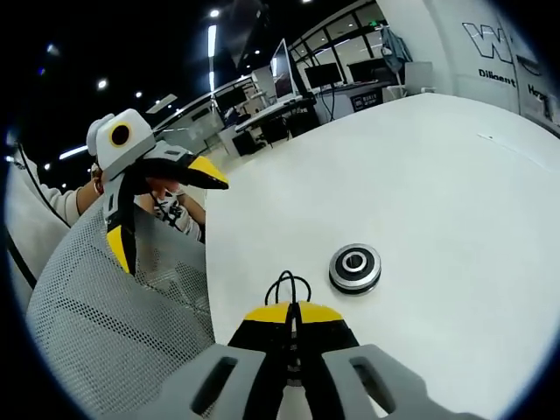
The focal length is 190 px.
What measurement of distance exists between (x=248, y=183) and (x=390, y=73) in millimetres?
2463

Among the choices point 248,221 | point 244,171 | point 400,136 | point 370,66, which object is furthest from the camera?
point 370,66

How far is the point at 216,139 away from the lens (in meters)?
4.49

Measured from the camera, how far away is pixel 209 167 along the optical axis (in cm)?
16.3

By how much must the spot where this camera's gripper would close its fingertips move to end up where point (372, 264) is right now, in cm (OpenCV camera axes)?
(5.9, -2.4, 0.2)

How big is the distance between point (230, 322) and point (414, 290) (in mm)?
164

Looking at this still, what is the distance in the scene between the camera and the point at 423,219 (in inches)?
6.09

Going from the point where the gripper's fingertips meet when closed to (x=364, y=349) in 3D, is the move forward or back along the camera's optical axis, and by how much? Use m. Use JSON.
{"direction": "back", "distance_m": 0.076}

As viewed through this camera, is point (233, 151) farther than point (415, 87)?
Yes

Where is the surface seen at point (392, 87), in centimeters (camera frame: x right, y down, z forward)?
(120.3, -149.0, 152.4)

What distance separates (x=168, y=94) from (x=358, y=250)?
533.1cm

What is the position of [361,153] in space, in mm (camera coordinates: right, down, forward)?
(134, -113, 309)

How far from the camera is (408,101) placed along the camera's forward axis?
0.54 m

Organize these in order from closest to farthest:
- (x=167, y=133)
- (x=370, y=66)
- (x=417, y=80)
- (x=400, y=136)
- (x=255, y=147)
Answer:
1. (x=400, y=136)
2. (x=417, y=80)
3. (x=370, y=66)
4. (x=255, y=147)
5. (x=167, y=133)

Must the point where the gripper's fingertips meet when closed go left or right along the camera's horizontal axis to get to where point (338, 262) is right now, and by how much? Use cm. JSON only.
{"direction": "right", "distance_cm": 3.5}

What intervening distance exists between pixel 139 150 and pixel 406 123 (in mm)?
539

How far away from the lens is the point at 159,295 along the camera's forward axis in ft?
0.58

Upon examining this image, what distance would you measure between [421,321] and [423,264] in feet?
0.17

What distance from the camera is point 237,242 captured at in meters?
0.24

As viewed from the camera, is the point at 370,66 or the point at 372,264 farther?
the point at 370,66

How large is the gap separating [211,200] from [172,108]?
5289mm

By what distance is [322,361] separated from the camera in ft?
0.16

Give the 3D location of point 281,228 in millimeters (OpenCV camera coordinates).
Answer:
(-9, 17, 232)

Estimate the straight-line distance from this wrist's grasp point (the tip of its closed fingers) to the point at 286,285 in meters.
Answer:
0.04

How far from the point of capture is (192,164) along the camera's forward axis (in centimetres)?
16.0

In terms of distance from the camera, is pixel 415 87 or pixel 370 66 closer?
pixel 415 87

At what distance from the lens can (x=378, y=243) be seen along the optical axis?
16.0 centimetres
